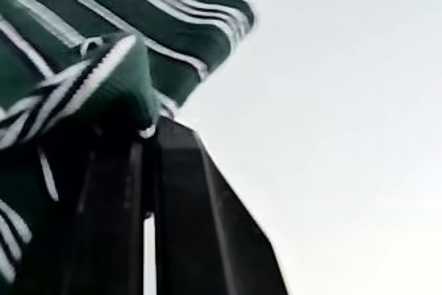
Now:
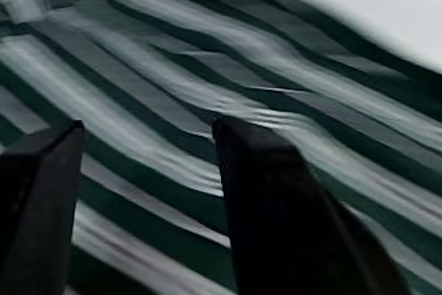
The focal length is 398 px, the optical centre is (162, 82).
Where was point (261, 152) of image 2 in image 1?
on the gripper
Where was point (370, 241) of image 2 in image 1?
on the gripper
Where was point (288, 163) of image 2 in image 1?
on the gripper
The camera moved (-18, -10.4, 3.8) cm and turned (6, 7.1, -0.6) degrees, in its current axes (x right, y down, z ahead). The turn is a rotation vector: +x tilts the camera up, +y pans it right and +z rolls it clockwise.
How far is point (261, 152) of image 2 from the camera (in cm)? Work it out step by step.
In image 1: it moves with the camera, so can't triangulate
Depth ≈ 7.5 cm
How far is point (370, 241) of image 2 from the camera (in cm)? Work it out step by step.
In image 1: it moves with the camera, so can't triangulate
Depth ≈ 6.1 cm
